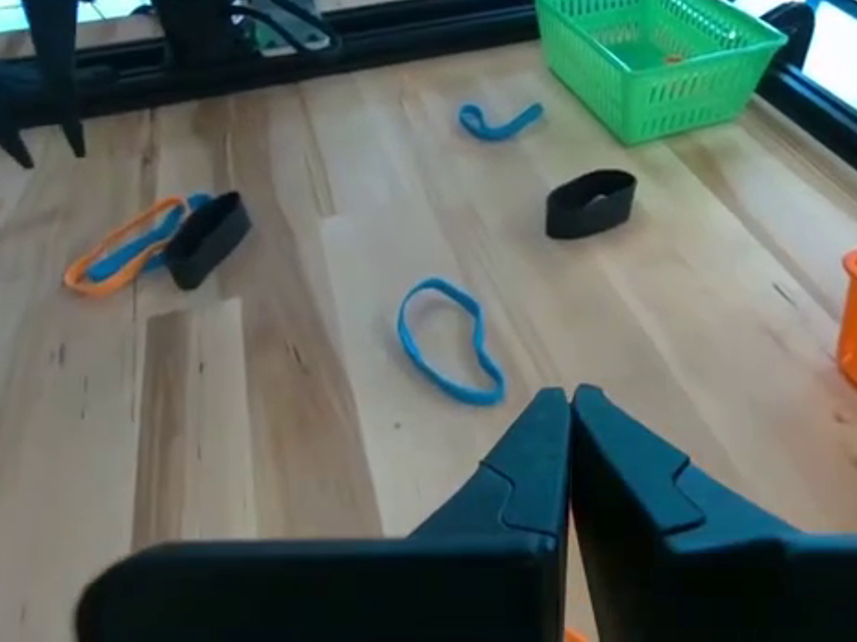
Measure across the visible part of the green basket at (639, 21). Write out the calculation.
Physical size ≈ 15.3 cm
Opposite edges: (546, 60), (769, 60)
Size in the image = 769 − 546 = 223 px
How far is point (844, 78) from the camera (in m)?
2.203
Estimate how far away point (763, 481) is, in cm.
23.0
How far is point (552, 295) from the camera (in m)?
0.298
